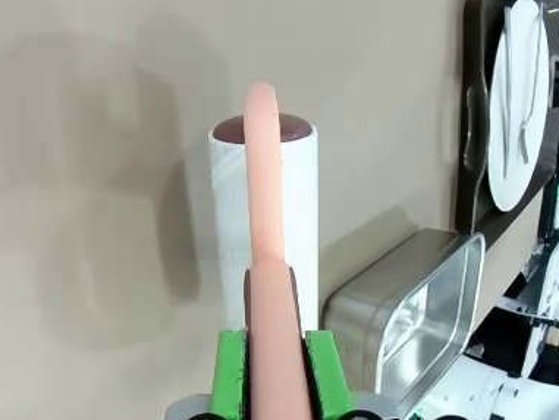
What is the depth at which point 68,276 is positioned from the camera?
21.0 cm

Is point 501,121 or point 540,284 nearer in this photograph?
point 501,121

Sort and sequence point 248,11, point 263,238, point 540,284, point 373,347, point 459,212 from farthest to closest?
point 540,284
point 459,212
point 373,347
point 248,11
point 263,238

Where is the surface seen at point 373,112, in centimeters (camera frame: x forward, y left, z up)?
(36.7, -6.6, 6.9)

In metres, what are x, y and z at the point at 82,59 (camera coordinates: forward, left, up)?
(0.195, 0.077, 0.059)

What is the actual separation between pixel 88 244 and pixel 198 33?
0.11 metres

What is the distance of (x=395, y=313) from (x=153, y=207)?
0.573ft

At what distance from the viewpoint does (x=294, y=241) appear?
7.66 inches

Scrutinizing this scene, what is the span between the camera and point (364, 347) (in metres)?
0.34

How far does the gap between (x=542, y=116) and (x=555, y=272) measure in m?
1.37

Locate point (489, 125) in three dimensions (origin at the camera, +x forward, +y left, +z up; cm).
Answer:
(46.0, -19.2, 7.8)

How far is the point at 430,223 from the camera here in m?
0.49

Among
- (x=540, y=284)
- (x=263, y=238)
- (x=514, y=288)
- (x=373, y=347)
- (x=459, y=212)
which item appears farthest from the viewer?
(x=514, y=288)

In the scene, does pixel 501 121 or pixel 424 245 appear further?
pixel 501 121

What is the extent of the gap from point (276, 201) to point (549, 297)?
6.444ft

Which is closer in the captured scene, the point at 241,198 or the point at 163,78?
the point at 241,198

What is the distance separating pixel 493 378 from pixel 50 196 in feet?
2.80

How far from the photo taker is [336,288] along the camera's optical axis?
378mm

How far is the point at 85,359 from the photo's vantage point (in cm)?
22.4

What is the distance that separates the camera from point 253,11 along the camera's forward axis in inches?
10.19

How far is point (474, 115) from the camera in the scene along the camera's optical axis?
483mm

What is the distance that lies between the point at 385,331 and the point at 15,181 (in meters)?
0.23

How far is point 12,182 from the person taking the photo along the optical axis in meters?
0.18
